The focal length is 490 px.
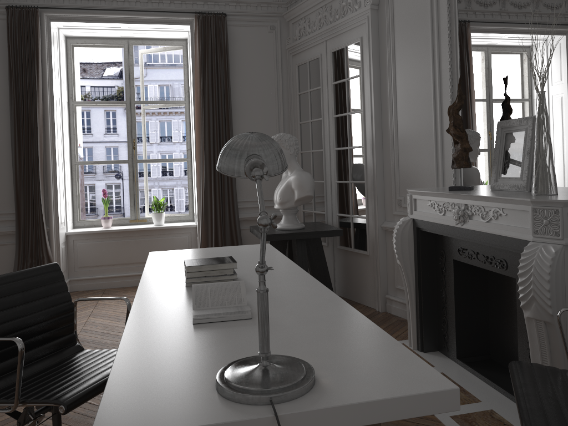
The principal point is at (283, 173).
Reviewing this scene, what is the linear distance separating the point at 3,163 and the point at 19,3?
170 cm

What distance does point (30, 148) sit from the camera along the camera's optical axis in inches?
203

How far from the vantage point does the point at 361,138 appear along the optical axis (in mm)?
4603

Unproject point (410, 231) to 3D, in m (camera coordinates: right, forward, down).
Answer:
(0.90, 3.48, 0.41)

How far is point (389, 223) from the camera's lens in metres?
4.36

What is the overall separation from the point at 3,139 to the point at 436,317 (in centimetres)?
461

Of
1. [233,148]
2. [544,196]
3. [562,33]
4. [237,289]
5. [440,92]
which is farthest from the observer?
[440,92]

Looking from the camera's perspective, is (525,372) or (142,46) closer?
(525,372)

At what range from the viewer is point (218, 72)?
219 inches

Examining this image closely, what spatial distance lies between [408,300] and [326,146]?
2052mm

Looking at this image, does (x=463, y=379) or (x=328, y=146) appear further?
(x=328, y=146)

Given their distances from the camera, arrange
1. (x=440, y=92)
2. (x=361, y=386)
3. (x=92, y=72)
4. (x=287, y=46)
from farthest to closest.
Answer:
(x=92, y=72) > (x=287, y=46) > (x=440, y=92) > (x=361, y=386)

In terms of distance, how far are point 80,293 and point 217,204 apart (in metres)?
1.85

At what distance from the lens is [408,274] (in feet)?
11.4

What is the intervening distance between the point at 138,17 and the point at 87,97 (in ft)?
12.1

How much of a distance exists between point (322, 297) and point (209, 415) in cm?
107

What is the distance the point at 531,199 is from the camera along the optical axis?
2284 mm

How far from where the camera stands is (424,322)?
11.2 ft

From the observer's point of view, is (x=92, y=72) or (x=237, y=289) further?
(x=92, y=72)

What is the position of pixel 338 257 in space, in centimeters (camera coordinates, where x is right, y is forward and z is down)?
(55, 502, 87)

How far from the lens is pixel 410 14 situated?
4062mm

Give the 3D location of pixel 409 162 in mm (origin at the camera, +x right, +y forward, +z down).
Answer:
(1055, 4137, -92)

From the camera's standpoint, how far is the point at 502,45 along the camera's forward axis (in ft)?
10.00
